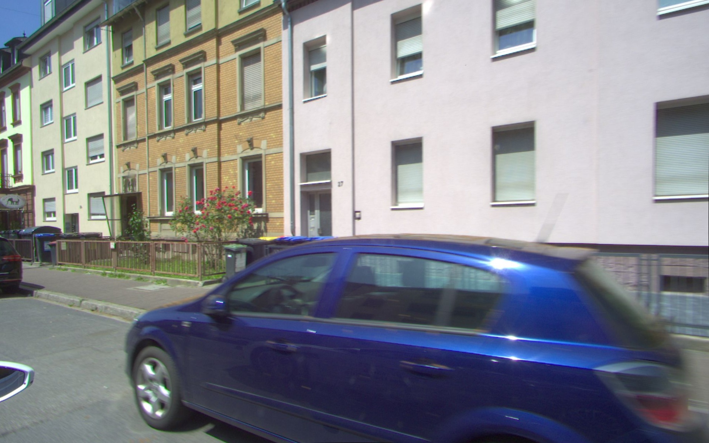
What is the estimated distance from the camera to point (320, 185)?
10.4 m

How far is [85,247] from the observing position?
39.4 feet

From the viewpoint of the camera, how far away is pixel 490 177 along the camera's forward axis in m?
8.01

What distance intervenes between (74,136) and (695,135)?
83.9 feet

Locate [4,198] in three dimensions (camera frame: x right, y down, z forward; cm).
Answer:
(-2132, -171, 2203)

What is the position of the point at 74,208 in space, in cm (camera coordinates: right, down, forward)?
(-1554, -107, 2008)

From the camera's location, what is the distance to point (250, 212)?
10.1m

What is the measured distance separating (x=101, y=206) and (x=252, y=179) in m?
10.7

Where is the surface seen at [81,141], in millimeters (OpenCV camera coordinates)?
(-14554, -4418, 19272)

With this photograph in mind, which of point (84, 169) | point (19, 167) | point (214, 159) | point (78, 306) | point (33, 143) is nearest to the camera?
point (78, 306)

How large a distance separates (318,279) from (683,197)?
6945mm

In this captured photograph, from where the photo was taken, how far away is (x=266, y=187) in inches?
464

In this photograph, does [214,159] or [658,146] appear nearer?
[658,146]

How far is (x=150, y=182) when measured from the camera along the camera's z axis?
15410 mm

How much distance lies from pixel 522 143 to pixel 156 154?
13985mm

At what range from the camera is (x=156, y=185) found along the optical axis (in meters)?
15.1

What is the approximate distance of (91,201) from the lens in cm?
1883

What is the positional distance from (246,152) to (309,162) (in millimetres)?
2601

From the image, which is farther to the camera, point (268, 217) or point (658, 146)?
point (268, 217)

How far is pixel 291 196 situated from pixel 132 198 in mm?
10060

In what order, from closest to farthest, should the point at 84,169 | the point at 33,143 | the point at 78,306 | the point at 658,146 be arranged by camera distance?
the point at 658,146, the point at 78,306, the point at 84,169, the point at 33,143

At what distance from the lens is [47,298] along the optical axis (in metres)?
8.42

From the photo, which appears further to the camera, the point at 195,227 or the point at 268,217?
the point at 268,217
